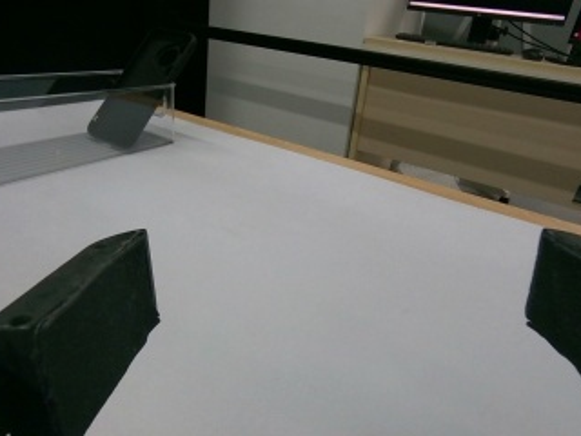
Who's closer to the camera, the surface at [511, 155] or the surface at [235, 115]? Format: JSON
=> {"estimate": "surface at [511, 155]"}
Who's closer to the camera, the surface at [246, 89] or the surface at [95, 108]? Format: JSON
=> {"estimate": "surface at [95, 108]"}
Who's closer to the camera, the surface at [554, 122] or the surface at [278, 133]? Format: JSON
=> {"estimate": "surface at [554, 122]"}
